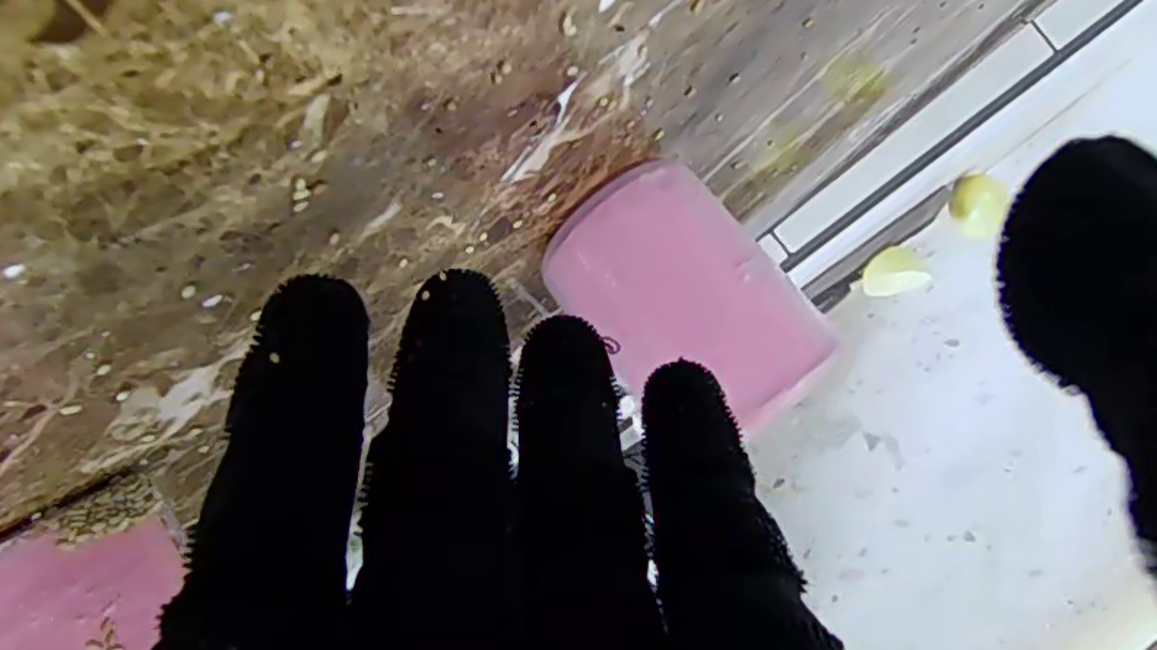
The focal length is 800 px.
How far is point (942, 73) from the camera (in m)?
0.444
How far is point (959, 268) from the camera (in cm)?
57.3
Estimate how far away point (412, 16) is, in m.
0.121
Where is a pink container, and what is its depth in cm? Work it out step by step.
Location: (658, 269)
Endpoints: (587, 200), (778, 410)
Apparent span = sqrt((778 - 587)^2 + (410 - 200)^2) = 284 px
Actual span ≈ 7.8 cm
Distance from the camera = focal length * actual span / apparent span = 800 * 7.8 / 284 = 22.0 cm
